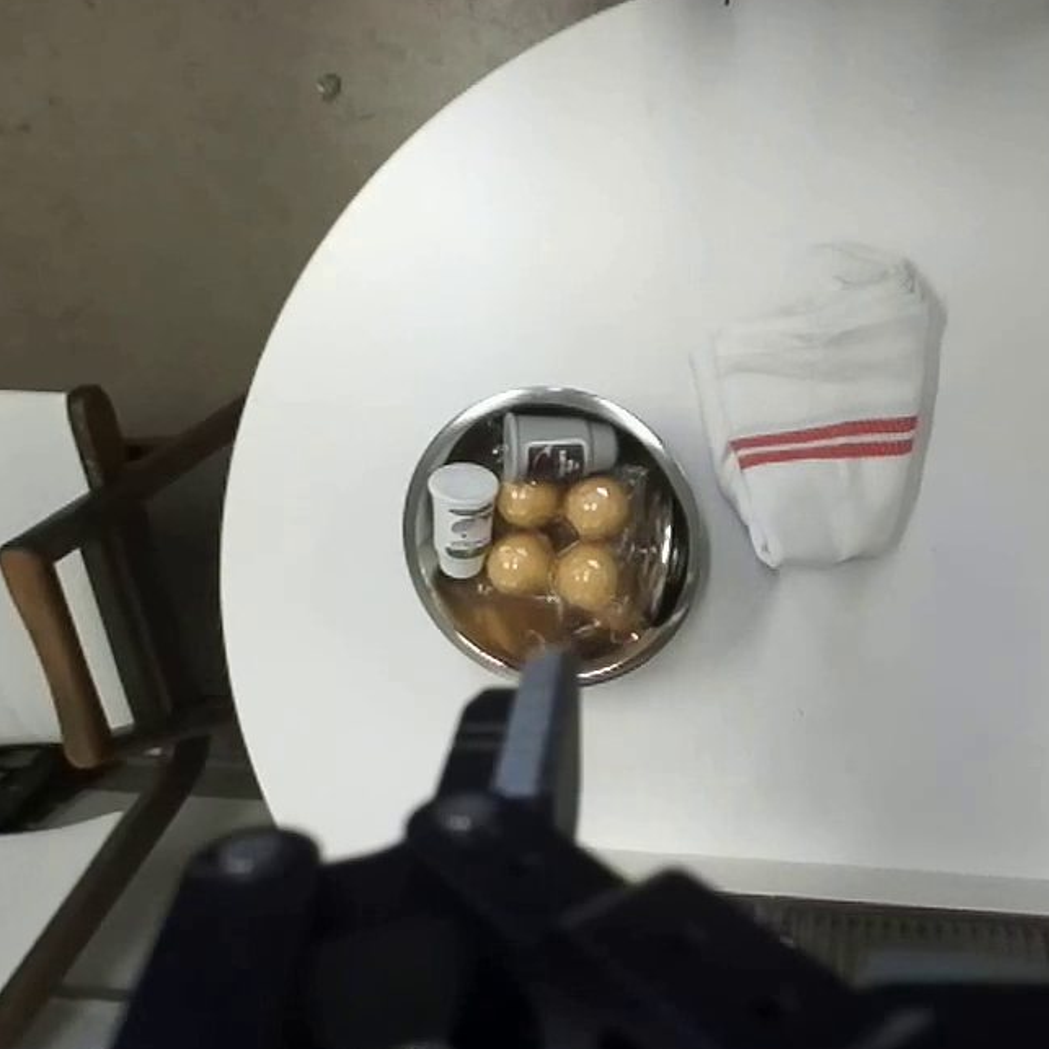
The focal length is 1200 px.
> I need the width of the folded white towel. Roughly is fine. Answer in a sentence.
I'd say 16 centimeters.
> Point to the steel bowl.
column 413, row 542
